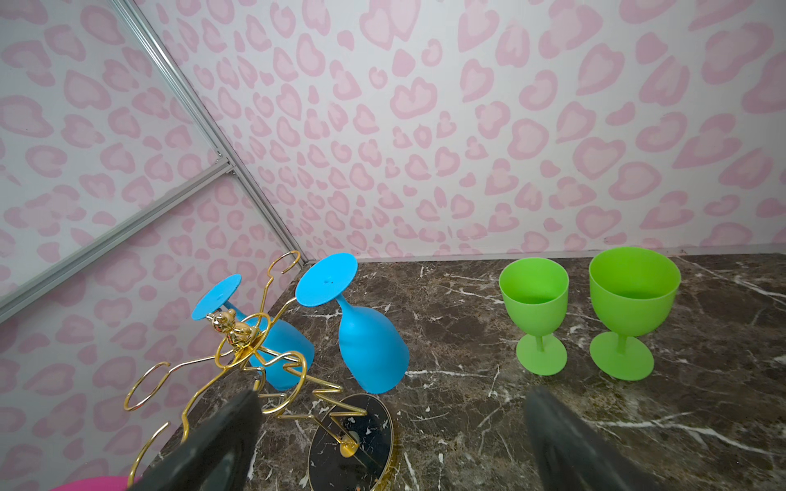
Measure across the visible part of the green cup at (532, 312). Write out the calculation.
True size ≈ 18.5 cm
Edge pixels: (531, 371), (534, 257)
Apparent size = √((534 - 531)² + (371 - 257)²) = 114 px
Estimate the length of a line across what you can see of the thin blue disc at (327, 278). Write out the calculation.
True size ≈ 7.5 cm
Edge pixels: (298, 300), (355, 258)
Apparent size = √((355 - 298)² + (300 - 258)²) = 71 px
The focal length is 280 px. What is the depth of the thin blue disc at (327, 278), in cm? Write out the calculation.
Depth = focal length × true size / apparent size = 280 × 7.5 / 71 = 29.6 cm
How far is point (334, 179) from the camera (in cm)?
75.6
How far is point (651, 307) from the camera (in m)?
0.300
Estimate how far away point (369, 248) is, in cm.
87.4
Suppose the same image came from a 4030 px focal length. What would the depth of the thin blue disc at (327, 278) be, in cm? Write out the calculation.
Depth = focal length × true size / apparent size = 4030 × 7.5 / 71 = 425.7 cm
